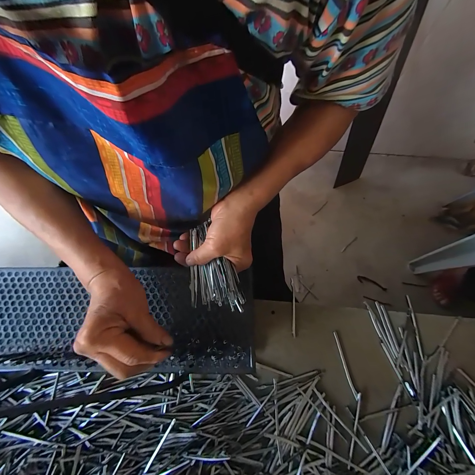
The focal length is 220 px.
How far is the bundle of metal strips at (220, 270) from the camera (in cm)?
29.2
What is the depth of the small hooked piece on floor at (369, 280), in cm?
92.7
